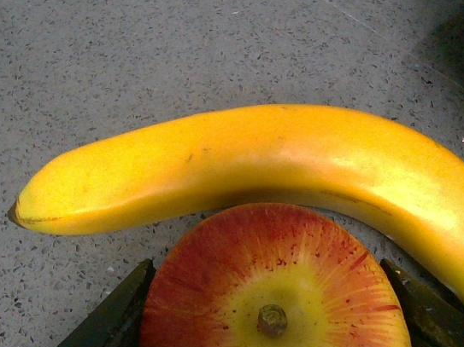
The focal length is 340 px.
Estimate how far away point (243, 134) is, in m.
0.121
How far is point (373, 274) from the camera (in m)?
0.077
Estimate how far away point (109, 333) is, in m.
0.067
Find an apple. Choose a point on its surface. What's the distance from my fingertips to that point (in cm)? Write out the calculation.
Where the fingertips would meet: pixel (259, 265), depth: about 10.2 cm
Apple: pixel (268, 300), depth: about 7.4 cm
Ahead = object depth - fingertip depth = 7.4 - 10.2 = -2.8 cm
Right of the fingertips: about 0.0 cm
Down from the fingertips: about 0.2 cm
Distance = sqrt(ahead^2 + right^2 + down^2) = sqrt((-2.8)^2 + 0.0^2 + 0.2^2) = 2.8 cm
